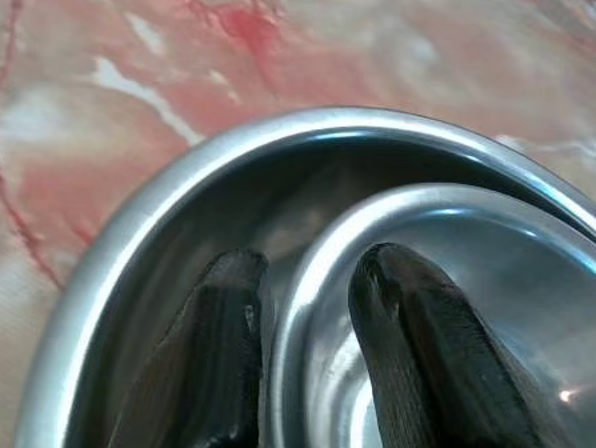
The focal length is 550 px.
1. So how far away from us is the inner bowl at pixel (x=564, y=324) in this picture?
0.151 m
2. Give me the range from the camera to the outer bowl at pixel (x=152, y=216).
0.120 m
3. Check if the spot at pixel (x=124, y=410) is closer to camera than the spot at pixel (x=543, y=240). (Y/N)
Y
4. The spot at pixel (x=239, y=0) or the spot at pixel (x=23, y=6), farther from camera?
the spot at pixel (x=239, y=0)
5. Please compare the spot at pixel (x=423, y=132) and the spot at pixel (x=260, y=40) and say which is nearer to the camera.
the spot at pixel (x=423, y=132)
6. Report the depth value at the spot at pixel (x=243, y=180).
0.138 m
